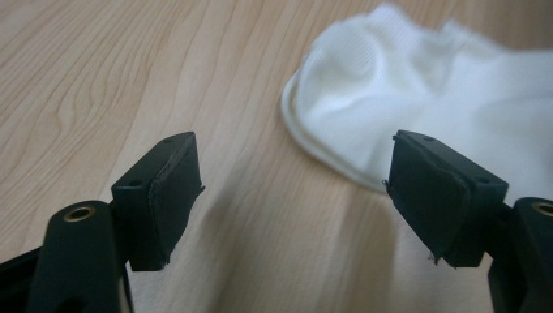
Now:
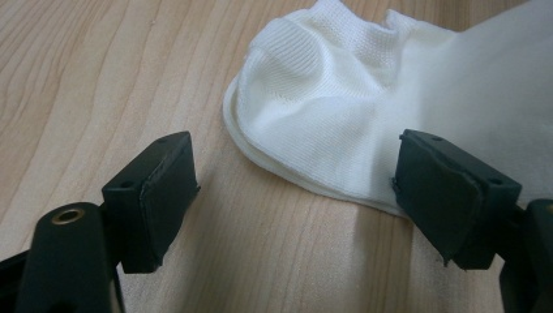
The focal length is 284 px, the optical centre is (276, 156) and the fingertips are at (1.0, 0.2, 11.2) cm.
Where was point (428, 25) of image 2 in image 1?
[480, 41]
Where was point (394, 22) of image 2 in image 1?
[449, 33]
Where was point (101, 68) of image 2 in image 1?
[182, 64]
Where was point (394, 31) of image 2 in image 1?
[447, 41]
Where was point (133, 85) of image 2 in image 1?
[210, 81]
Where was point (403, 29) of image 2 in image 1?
[457, 40]
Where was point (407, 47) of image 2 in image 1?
[457, 58]
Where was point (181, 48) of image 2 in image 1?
[253, 50]
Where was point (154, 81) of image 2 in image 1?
[228, 78]
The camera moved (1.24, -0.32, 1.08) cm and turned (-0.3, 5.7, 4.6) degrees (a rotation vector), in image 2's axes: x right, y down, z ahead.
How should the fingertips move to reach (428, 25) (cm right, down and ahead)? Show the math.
Same point in image 1: (480, 41)
Lens distortion: small
Without the rotation = (480, 41) rotated by (0.3, -5.7, -4.6) degrees = (431, 32)
Shift in y = 32 − 25 = 7 px, too small to triangulate
Depth ≈ 11.6 cm
Right of the camera = (x − centre x) × depth / focal length = (428 − 276) × 11.6 / 284 = 6.2 cm
Down from the camera = (y − centre y) × depth / focal length = (25 − 156) × 11.6 / 284 = -5.4 cm
From the fingertips = (right, down, depth) − fingertips = (6.2, -5.4, 11.6) − (1.0, 0.2, 11.2) = (5.2, -5.6, 0.4) cm
Between the fingers? no
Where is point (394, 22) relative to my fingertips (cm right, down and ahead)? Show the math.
Same point in image 1: (449, 33)
Lens distortion: small
Without the rotation = (449, 33) rotated by (0.3, -5.7, -4.6) degrees = (403, 26)
Shift in x = 403 − 394 = 9 px, too small to triangulate
Depth ≈ 11.5 cm
Right of the camera = (x − centre x) × depth / focal length = (394 − 276) × 11.5 / 284 = 4.8 cm
Down from the camera = (y − centre y) × depth / focal length = (22 − 156) × 11.5 / 284 = -5.4 cm
From the fingertips = (right, down, depth) − fingertips = (4.8, -5.4, 11.5) − (1.0, 0.2, 11.2) = (3.8, -5.6, 0.3) cm
Between the fingers? no
